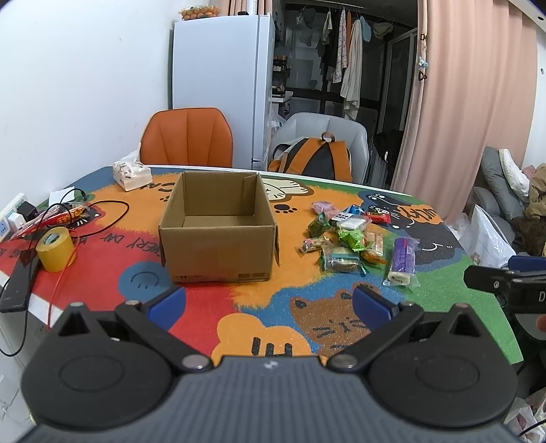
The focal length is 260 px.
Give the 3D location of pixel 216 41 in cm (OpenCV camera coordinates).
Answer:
(-28.3, -97.7, 105.1)

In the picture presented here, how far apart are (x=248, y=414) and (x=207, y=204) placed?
0.489 m

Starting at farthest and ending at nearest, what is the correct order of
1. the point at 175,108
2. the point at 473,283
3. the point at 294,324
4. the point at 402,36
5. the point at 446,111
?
the point at 402,36 → the point at 446,111 → the point at 175,108 → the point at 294,324 → the point at 473,283

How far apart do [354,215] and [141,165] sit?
59.4 cm

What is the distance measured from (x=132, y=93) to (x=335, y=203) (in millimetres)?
1014

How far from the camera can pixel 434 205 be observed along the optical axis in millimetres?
1814

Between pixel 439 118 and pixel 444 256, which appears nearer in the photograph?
pixel 444 256

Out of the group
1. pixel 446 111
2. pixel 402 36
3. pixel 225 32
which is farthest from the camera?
pixel 402 36

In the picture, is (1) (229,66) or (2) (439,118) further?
(2) (439,118)

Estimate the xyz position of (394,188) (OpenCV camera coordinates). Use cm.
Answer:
(96.7, -29.9, 180.8)

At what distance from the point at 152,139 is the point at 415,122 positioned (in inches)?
66.47

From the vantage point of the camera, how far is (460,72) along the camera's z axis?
4.049 feet

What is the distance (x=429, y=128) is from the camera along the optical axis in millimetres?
1500

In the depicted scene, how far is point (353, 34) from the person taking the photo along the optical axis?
201.7 cm

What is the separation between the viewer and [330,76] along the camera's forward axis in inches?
95.31

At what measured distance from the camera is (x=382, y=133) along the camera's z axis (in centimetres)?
188.8

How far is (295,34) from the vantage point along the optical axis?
2.782 m

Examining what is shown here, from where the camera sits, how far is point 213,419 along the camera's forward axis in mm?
40

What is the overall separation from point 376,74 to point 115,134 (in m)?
3.303

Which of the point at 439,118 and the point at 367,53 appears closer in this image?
the point at 439,118

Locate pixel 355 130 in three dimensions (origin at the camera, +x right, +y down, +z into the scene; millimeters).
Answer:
(388, -443, 1064)

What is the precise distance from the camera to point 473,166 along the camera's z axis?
1603 millimetres

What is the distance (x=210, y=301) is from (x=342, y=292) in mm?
196
